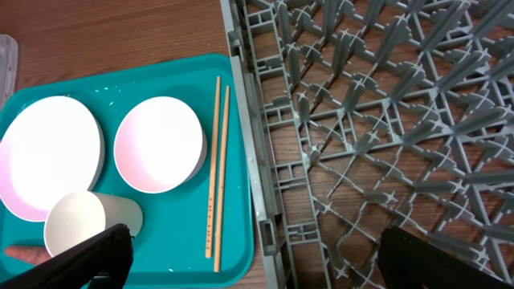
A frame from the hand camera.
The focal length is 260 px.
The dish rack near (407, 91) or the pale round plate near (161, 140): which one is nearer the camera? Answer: The dish rack.
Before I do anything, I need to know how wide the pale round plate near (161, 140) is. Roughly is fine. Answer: 12 cm.
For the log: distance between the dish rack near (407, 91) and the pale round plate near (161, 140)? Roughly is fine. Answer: 30 cm.
